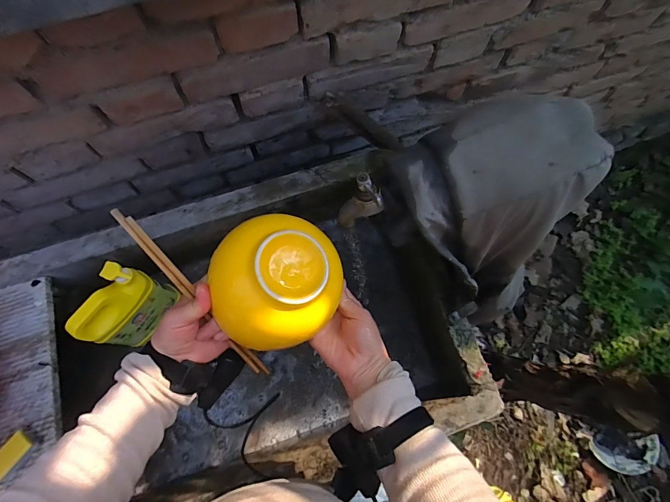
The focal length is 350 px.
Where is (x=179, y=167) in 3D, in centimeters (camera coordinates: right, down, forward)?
(-30.7, -16.6, 69.9)

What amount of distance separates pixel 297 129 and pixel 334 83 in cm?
12.8

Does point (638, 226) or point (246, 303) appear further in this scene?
point (638, 226)

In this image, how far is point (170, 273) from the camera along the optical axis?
0.379 m

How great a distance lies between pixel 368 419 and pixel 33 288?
0.650m

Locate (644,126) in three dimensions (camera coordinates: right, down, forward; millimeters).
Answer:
(1208, -486, 1381)

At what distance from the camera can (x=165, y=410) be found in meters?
0.370

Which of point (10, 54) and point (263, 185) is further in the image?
point (263, 185)

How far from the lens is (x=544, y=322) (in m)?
1.323

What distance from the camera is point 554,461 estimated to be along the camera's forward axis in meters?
1.169

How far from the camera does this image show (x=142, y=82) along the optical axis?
0.519 metres

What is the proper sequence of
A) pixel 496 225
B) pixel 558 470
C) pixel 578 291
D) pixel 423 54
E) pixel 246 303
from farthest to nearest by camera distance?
pixel 578 291 → pixel 558 470 → pixel 423 54 → pixel 496 225 → pixel 246 303

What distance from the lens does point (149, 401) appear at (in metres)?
0.358

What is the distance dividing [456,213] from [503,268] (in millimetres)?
262

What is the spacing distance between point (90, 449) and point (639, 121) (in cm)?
185.4

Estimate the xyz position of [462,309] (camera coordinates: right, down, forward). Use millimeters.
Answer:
(219, 101, 606)

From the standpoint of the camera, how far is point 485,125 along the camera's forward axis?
359 millimetres

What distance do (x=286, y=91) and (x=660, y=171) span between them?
65.59 inches

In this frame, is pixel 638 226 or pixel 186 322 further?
pixel 638 226

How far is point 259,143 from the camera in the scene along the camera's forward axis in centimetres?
72.4

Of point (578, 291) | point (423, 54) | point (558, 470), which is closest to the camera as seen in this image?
point (423, 54)

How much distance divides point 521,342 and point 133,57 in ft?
4.605

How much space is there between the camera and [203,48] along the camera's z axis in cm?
49.7
